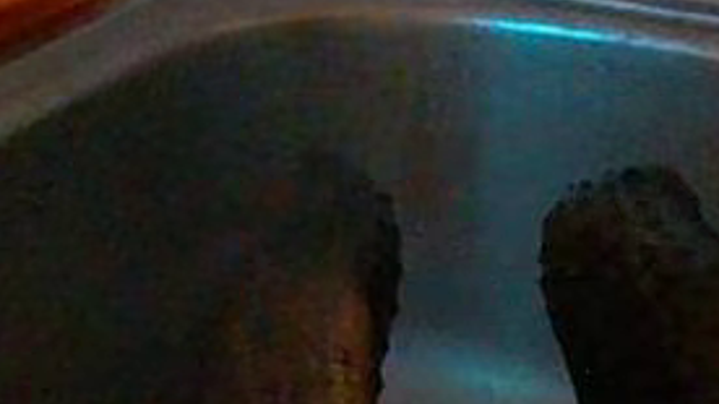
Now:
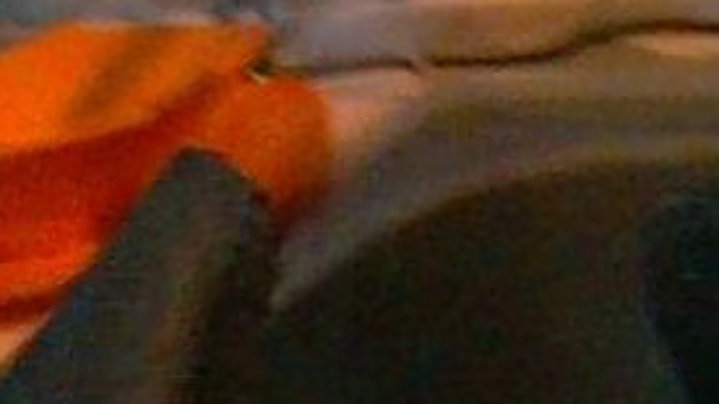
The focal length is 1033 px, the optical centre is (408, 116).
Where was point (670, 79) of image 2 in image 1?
out of view
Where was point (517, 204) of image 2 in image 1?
[317, 46]
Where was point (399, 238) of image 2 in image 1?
[189, 58]
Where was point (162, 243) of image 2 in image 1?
on the gripper
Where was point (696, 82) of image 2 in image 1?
out of view
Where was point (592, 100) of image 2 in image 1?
out of view
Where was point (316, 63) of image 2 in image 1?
out of view
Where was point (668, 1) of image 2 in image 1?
out of view
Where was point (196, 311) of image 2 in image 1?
on the gripper
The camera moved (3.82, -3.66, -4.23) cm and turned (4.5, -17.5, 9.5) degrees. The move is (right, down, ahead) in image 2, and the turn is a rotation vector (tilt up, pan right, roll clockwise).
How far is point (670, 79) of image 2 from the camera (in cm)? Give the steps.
In image 1: out of view, so can't triangulate
Depth ≈ 47.7 cm
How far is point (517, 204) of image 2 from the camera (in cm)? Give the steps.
In image 1: (317, 46)
Lens distortion: small
Without the rotation = (317, 46) rotated by (-4.5, 17.5, -9.5) degrees = (631, 117)
Shift in x = 631 - 517 = 114 px
Pixels from centre = 631 - 408 = 223 px
Depth = (focal length * move right - pixels from centre * move ahead) / shift = (1033 * 3.82 - 223 * (-4.23)) / 114 = (3946.06 - (-943.29)) / 114 = 4889.35 / 114 = 42.9 cm
